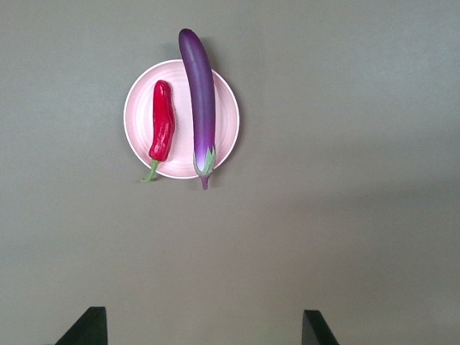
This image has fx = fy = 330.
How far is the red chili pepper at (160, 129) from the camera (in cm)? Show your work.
Physical span ≈ 14.4 cm
Edge pixels: (156, 167), (167, 82)
Span in the image = √((167 - 156)² + (167 - 82)²) = 86 px
Depth = focal length · physical span / span in the image = 330 · 14.4 / 86 = 55.3 cm
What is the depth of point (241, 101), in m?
0.578
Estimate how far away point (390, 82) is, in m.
0.562
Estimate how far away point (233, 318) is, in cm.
68.6
